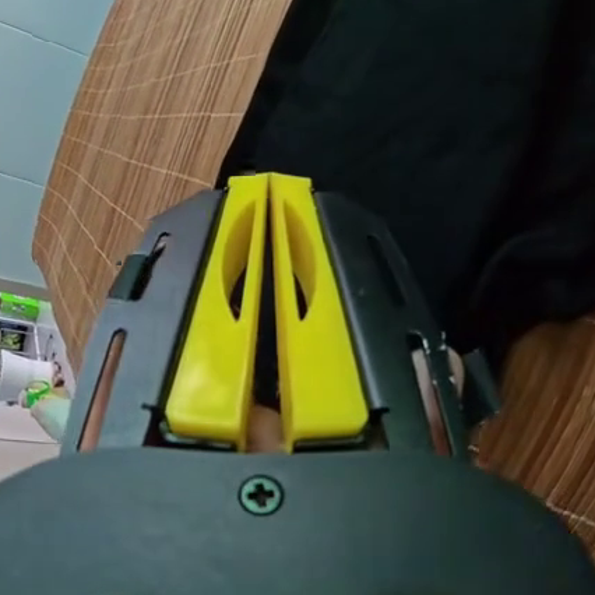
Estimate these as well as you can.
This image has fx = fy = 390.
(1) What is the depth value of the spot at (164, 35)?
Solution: 21.8 in, roughly.
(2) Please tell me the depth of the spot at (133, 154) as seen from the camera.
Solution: Looks like 21.5 in.
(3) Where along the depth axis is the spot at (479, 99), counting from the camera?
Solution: It's 6.1 in away.
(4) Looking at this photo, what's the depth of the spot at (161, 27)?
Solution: Its depth is about 22.7 in.
